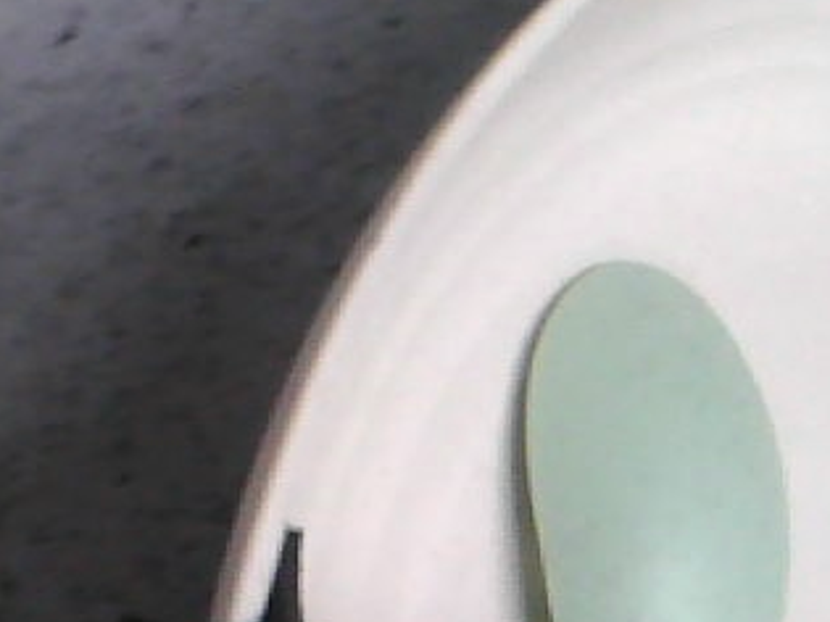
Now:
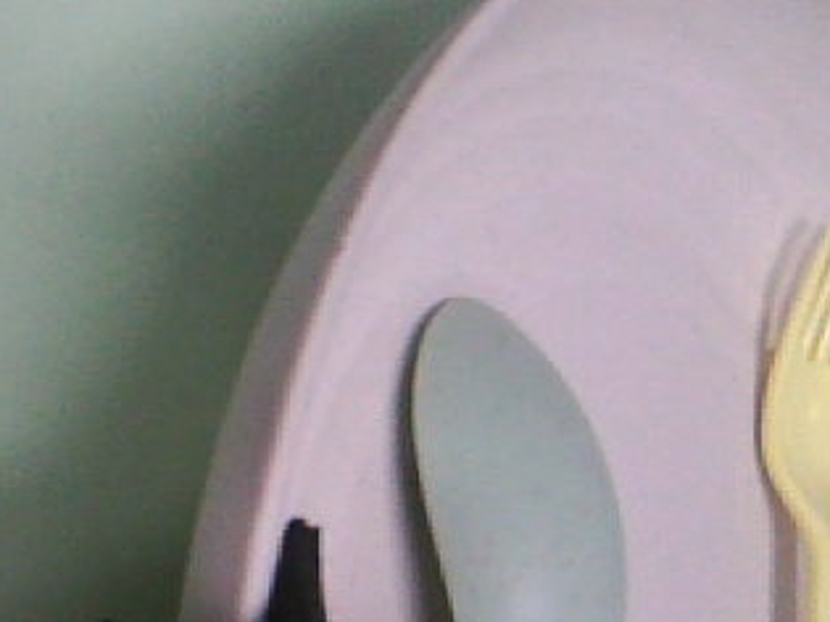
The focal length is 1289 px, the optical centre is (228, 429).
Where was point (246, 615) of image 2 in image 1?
moved
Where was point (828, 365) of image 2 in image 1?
out of view
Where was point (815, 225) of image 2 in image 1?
out of view
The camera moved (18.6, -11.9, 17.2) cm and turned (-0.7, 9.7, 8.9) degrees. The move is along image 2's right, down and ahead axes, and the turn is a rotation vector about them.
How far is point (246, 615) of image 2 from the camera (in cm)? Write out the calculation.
In image 1: it moved, so can't triangulate
Depth by eye ≈ 12.0 cm
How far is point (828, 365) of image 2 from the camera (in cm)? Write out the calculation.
In image 1: out of view, so can't triangulate
Depth by eye ≈ 24.8 cm
